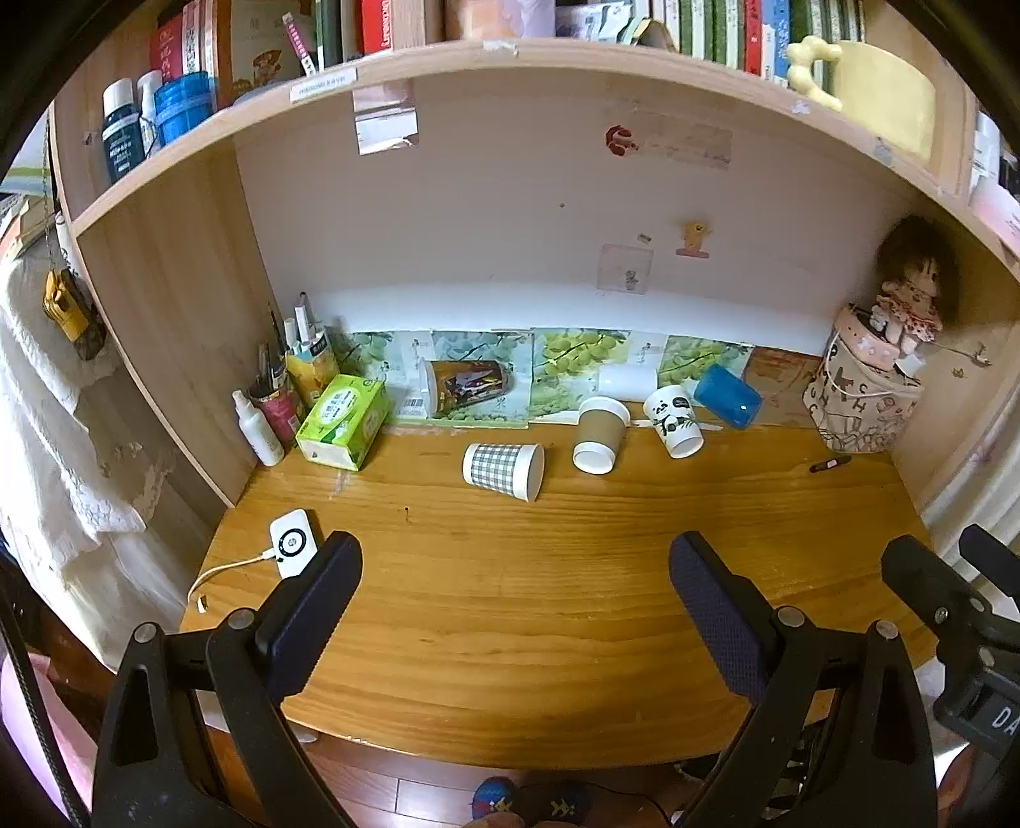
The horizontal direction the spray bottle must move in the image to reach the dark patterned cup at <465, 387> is right.
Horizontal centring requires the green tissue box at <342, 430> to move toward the right.
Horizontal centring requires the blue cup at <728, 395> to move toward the left.
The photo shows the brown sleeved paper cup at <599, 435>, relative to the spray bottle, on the right.
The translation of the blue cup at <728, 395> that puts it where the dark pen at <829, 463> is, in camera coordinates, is 173mm right, 107mm down and 67mm back.
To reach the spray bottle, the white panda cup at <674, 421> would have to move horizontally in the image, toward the left.
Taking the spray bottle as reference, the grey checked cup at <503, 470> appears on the right side in the photo.
